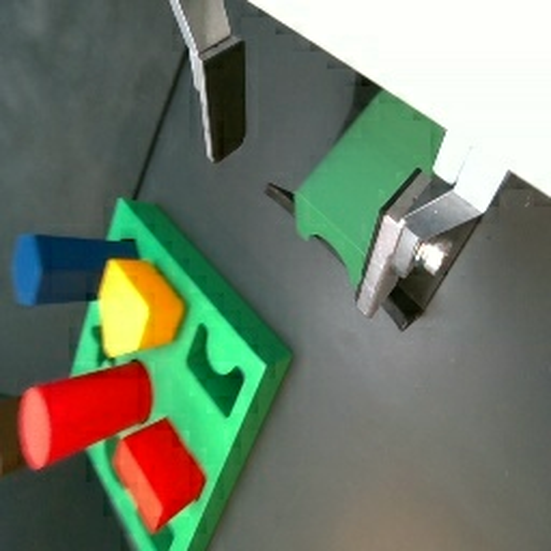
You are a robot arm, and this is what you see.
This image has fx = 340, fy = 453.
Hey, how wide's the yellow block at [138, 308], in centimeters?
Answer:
7.7
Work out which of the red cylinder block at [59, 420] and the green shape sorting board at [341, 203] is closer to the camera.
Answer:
green shape sorting board
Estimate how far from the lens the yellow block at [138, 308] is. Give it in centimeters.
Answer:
28.4
